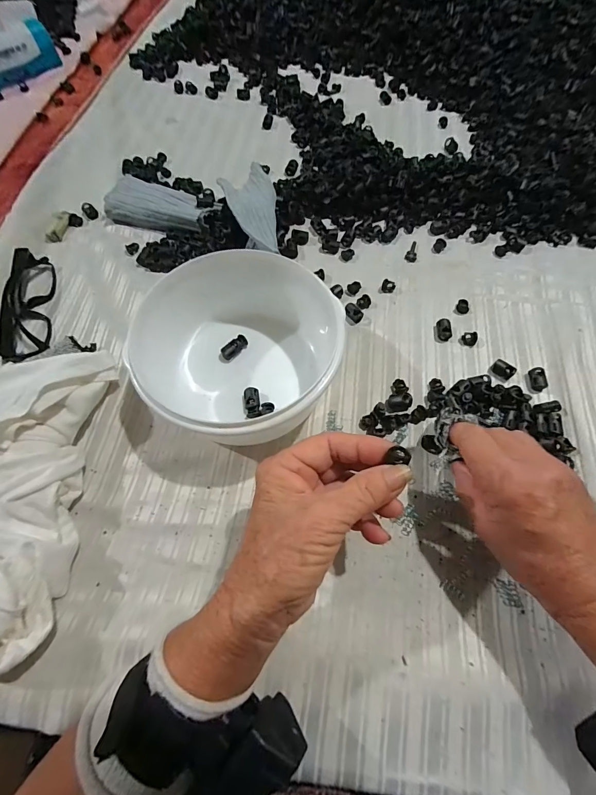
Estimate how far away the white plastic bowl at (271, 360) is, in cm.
29.2
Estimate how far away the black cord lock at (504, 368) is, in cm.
32.6
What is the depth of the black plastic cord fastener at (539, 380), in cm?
32.1
